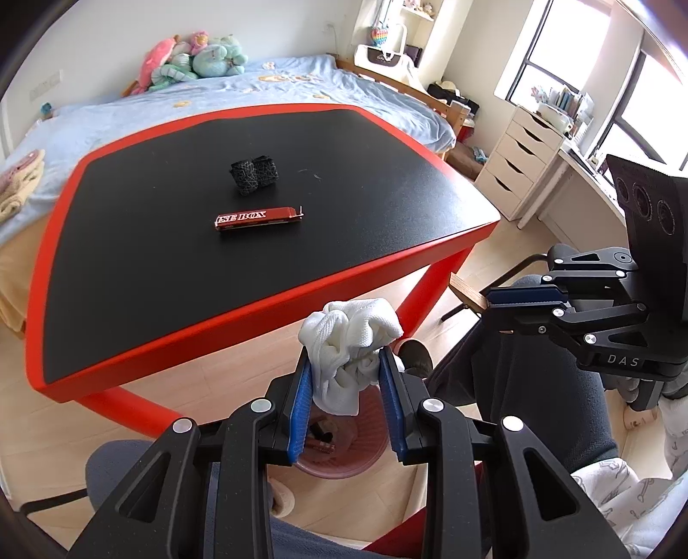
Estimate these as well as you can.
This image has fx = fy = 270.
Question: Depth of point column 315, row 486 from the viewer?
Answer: ~19.4in

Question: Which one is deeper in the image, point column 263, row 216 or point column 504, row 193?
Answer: point column 504, row 193

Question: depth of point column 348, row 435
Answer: ~21.7in

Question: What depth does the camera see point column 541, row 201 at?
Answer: ~47.9in

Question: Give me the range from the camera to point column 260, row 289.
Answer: ~8.8in

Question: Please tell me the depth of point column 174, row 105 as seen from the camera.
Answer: ~24.1in

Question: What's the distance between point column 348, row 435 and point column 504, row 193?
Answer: ~62.1in

